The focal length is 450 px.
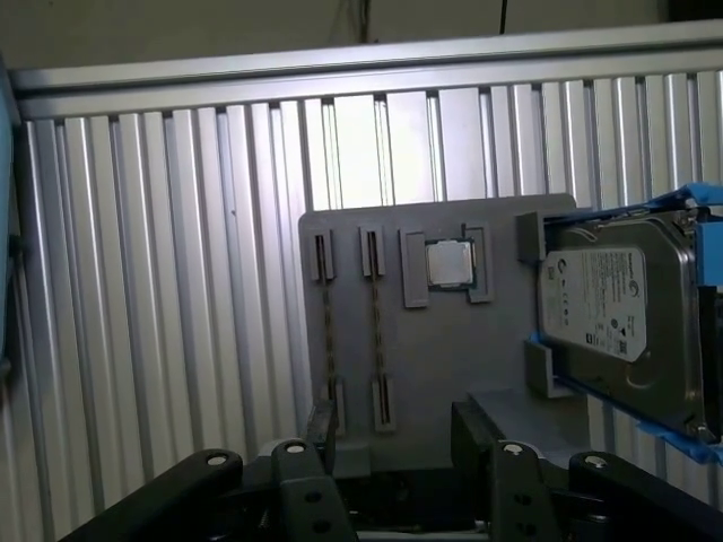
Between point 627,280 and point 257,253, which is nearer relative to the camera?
point 627,280

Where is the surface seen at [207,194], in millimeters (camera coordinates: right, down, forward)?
(-115, -60, 332)

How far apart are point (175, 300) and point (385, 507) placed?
0.207m

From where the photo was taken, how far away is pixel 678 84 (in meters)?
0.335

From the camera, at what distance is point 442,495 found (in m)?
0.286

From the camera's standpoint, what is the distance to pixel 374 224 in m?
0.324

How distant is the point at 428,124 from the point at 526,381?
205mm

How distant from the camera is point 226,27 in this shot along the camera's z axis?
0.338 metres

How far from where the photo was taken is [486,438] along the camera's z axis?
0.386ft

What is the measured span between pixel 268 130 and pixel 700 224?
0.272 m

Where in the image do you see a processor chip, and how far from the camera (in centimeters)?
[452, 265], 32.0 centimeters

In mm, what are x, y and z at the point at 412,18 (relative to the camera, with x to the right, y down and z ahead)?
(39, -196, 338)

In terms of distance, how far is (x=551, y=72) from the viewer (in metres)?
0.332

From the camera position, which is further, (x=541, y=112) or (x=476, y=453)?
(x=541, y=112)

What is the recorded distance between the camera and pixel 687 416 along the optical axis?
0.192 m

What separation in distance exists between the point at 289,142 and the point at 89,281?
0.183 meters

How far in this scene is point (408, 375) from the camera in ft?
1.084

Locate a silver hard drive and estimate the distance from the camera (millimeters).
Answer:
[616,316], 233 millimeters

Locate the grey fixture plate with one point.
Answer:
[452, 361]

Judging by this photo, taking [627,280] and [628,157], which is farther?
[628,157]

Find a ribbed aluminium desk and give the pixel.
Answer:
[171, 282]
